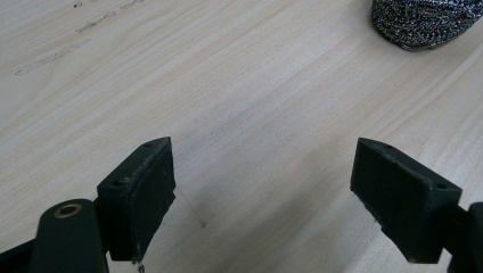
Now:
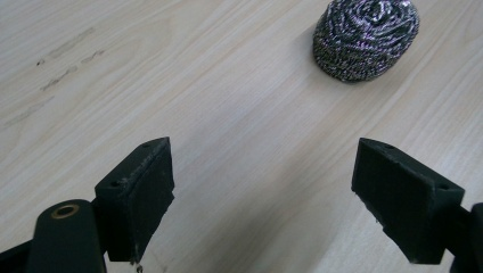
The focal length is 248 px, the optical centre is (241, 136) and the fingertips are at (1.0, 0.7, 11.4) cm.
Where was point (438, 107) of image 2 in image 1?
out of view
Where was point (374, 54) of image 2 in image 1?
[452, 10]
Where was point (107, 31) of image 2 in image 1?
out of view
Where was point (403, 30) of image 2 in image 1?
out of view
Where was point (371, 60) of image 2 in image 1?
[447, 19]
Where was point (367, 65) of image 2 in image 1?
[440, 25]
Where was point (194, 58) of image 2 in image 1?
[240, 13]
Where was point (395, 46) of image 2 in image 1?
[478, 3]
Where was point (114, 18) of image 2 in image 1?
out of view
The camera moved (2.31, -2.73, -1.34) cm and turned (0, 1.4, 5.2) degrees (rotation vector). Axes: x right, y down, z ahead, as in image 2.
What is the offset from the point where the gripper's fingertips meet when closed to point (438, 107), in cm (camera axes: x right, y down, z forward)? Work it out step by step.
Match in image 1: out of view, so can't triangulate
Depth ≈ 16.7 cm
Right of the camera = (x − centre x) × depth / focal length = (438 − 241) × 16.7 / 248 = 13.3 cm
Down from the camera = (y − centre y) × depth / focal length = (107 − 136) × 16.7 / 248 = -2.0 cm
From the fingertips = (right, down, depth) − fingertips = (13.3, -2.0, 16.7) − (1.0, 0.7, 11.4) = (12.3, -2.7, 5.3) cm
Is that point where the fingertips would close? no
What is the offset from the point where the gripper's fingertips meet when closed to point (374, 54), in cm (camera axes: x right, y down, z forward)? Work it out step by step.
Match in image 1: (452, 10)
Lens distortion: small
Corrected for the turn = (452, 10) rotated by (0, -1.4, -5.2) degrees = (430, -6)
Shift in y = -6 − 54 = -60 px
Pixels from centre = -6 − 136 = -142 px
Depth = (focal length × move down − pixels from centre × move ahead) / shift = (248 × (-2.73) − (-142) × (-1.34)) / (-60) = (-677.04 − 190.28) / (-60) = -867.32 / (-60) = 14.5 cm
Right of the camera ≈ 7.9 cm
Down from the camera ≈ -4.9 cm
From the fingertips = (right, down, depth) − fingertips = (7.9, -4.9, 14.5) − (1.0, 0.7, 11.4) = (6.9, -5.6, 3.1) cm
Is that point where the fingertips would close? no
